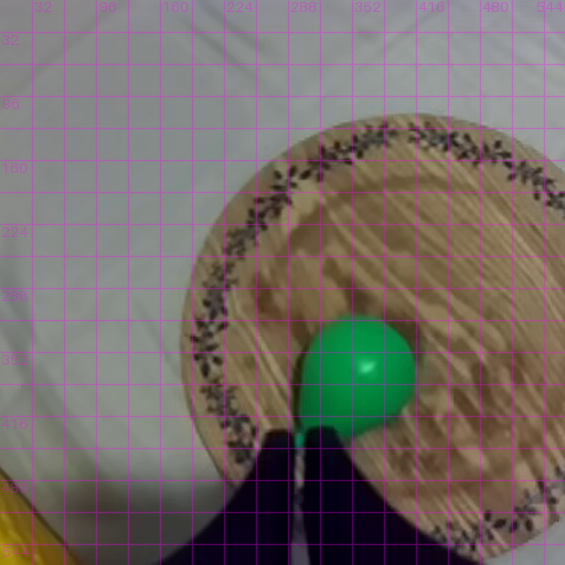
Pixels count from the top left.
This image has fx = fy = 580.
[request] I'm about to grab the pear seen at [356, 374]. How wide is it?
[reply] 0.074 m.
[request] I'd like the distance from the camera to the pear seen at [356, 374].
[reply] 0.352 m.
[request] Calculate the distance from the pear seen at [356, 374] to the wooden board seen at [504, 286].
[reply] 0.142 m.
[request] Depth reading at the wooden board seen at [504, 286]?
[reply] 0.409 m.
